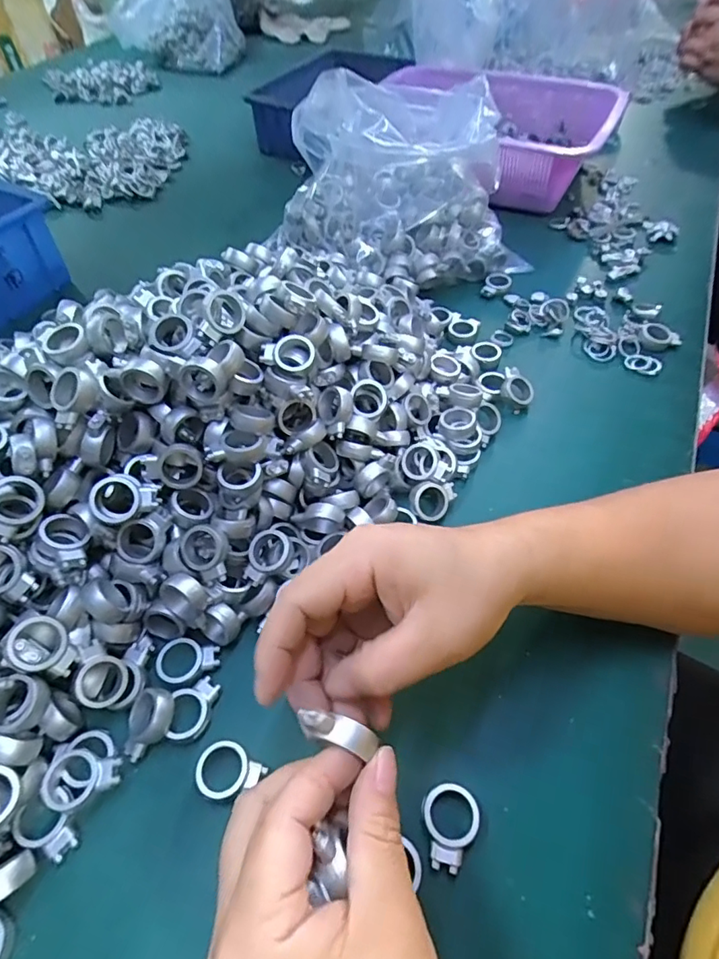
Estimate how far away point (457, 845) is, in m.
0.236
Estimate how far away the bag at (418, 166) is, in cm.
48.5
